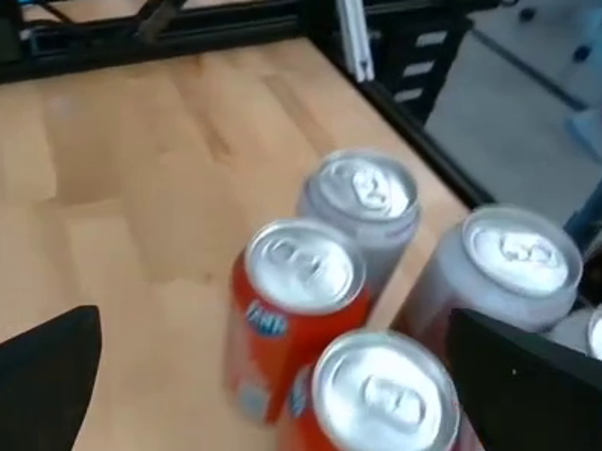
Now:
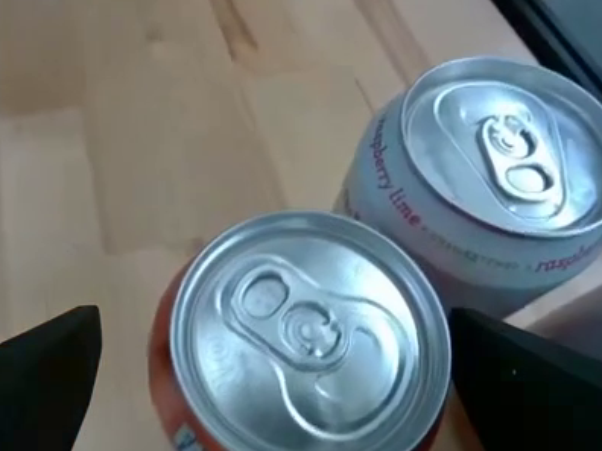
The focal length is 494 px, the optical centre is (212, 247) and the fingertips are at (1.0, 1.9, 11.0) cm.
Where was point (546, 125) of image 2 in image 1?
[382, 175]
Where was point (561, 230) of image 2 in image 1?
[392, 217]
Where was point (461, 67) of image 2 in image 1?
[341, 154]
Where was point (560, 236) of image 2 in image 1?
[392, 219]
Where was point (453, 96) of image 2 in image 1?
[340, 166]
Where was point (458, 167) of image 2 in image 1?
[344, 196]
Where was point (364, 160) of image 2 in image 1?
[302, 198]
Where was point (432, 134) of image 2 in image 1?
[331, 183]
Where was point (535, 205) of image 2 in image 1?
[380, 209]
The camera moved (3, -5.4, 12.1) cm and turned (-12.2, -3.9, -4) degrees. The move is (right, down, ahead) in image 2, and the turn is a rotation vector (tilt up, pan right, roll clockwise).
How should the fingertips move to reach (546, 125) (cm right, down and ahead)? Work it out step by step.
Match in image 1: (382, 175)
Lens distortion: small
Corrected for the turn = (382, 175) rotated by (12.2, 3.9, 4) degrees = (440, 73)
Disparity in x = 440 − 546 = -106 px
Pixels from centre = 440 − 212 = 228 px
Depth = (focal length × move right − pixels from centre × move ahead) ÷ disparity = (494 × 3 − 228 × 12.1) ÷ (-106) = (1482 − 2758.8) ÷ (-106) = -1276.8 ÷ (-106) = 12.0 cm
Right of the camera = (x − centre x) × depth ÷ focal length = (546 − 212) × 12.0 ÷ 494 = 8.1 cm
Down from the camera = (y − centre y) × depth ÷ focal length = (125 − 247) × 12.0 ÷ 494 = -3.0 cm
Offset = (right, down, depth) − fingertips = (8.1, -3.0, 12.0) − (1.0, 1.9, 11.0) = (7.1, -4.9, 1.0) cm
Between the fingers? no
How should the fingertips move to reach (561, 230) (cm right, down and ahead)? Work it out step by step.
Match in image 1: (392, 217)
Lens distortion: small
Corrected for the turn = (392, 217) rotated by (12.2, 3.9, 4) degrees = (444, 121)
Disparity in x = 444 − 561 = -117 px
Pixels from centre = 444 − 212 = 232 px
Depth = (focal length × move right − pixels from centre × move ahead) ÷ disparity = (494 × 3 − 232 × 12.1) ÷ (-117) = (1482 − 2807.2) ÷ (-117) = -1325.2 ÷ (-117) = 11.3 cm
Right of the camera = (x − centre x) × depth ÷ focal length = (561 − 212) × 11.3 ÷ 494 = 8.0 cm
Down from the camera = (y − centre y) × depth ÷ focal length = (230 − 247) × 11.3 ÷ 494 = -0.4 cm
Offset = (right, down, depth) − fingertips = (8.0, -0.4, 11.3) − (1.0, 1.9, 11.0) = (7.0, -2.3, 0.3) cm
Between the fingers? no
